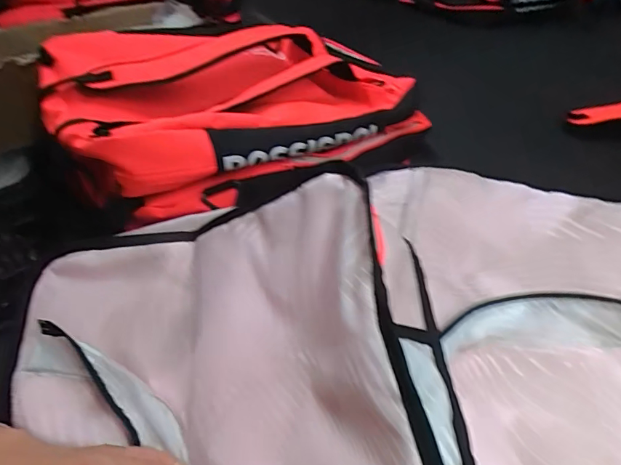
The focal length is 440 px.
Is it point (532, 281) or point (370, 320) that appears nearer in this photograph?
point (370, 320)

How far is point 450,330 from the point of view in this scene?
0.38 metres

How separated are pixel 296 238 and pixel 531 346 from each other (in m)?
0.23

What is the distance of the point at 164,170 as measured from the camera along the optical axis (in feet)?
1.58

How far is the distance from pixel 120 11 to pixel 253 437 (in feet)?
2.80

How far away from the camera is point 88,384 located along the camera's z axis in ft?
1.28

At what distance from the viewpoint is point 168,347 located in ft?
1.31

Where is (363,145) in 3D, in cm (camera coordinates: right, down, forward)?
(7.4, -12.2, 61.8)

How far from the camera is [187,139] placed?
482 millimetres

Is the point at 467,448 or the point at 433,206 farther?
the point at 433,206

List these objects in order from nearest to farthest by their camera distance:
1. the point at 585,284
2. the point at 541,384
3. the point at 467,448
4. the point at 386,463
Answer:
1. the point at 386,463
2. the point at 467,448
3. the point at 541,384
4. the point at 585,284

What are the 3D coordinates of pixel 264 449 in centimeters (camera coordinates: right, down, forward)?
(-3.4, 16.0, 32.5)

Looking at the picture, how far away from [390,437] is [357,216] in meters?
0.15

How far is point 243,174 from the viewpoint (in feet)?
1.73

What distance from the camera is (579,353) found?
0.40 meters

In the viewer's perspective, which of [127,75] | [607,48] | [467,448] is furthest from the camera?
[607,48]

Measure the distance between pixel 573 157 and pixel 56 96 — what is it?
2.924 ft

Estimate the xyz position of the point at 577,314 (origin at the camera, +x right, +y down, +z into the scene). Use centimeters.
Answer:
(24.9, 7.6, 41.1)

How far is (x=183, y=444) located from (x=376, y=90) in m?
0.53

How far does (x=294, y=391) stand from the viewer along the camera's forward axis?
1.087 feet

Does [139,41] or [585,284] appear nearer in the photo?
[585,284]

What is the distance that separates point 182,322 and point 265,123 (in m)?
0.27

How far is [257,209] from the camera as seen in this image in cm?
40.0
